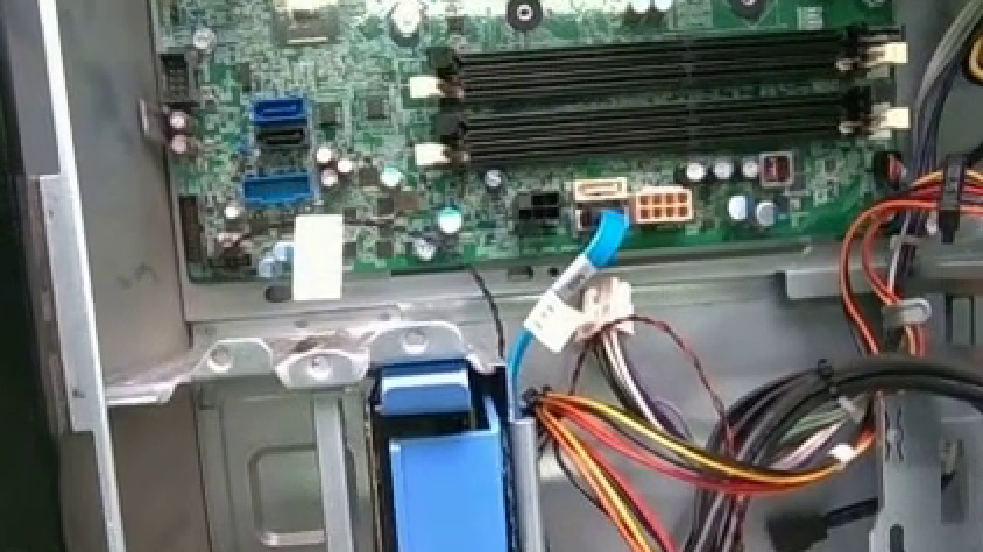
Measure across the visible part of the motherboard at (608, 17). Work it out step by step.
True size ≈ 24.6 cm
Endpoints: (159, 41), (891, 3)
Size in the image = √((891 - 159)² + (41 - 3)²) = 733 px
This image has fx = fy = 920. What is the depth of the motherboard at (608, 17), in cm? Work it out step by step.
Depth = focal length × true size / size in the image = 920 × 24.6 / 733 = 30.9 cm
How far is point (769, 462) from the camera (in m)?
0.290
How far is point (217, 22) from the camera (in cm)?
30.0
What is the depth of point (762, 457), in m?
0.288
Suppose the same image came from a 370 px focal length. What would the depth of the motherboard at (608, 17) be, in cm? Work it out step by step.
Depth = focal length × true size / size in the image = 370 × 24.6 / 733 = 12.4 cm
